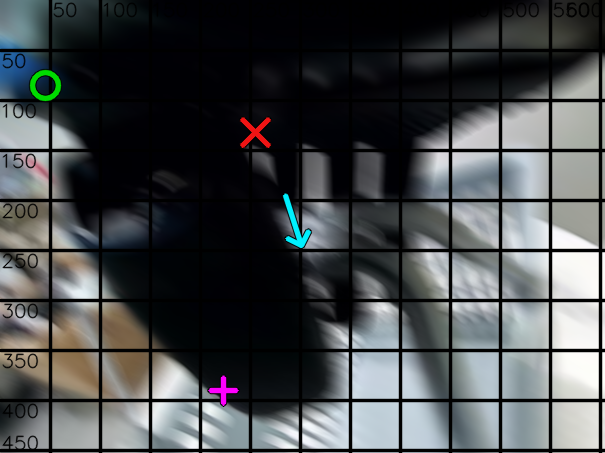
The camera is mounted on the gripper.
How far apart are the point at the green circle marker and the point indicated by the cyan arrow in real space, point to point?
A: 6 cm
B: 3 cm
A
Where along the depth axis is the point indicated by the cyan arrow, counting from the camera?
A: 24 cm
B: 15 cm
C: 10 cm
C
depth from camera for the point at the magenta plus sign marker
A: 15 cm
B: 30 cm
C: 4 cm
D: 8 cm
D
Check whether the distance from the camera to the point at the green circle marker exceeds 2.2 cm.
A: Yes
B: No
A
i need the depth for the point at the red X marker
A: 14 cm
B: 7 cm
B
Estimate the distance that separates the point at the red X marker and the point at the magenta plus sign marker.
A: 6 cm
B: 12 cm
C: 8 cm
A
